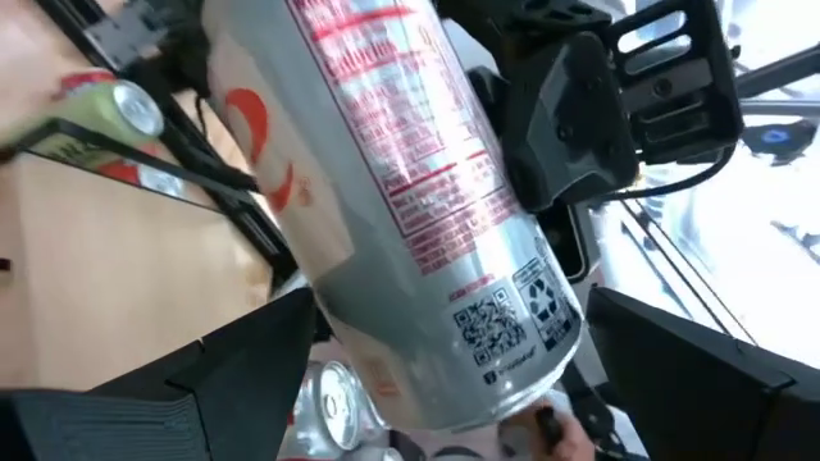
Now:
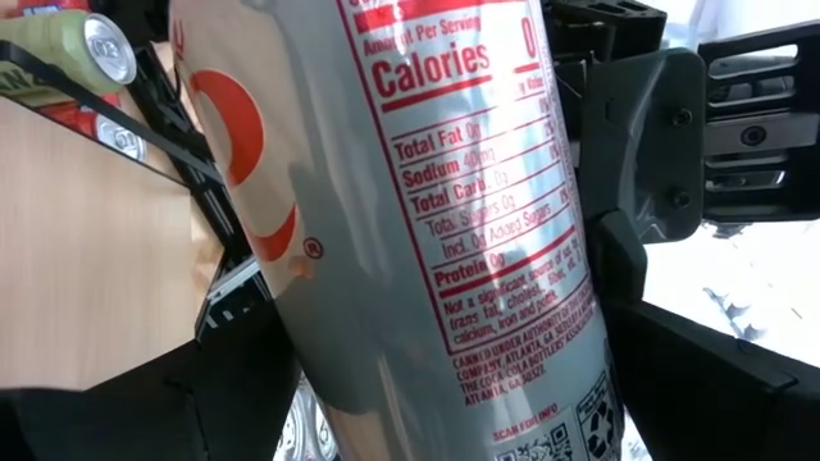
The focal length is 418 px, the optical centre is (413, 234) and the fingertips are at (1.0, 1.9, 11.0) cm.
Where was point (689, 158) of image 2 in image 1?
[611, 114]
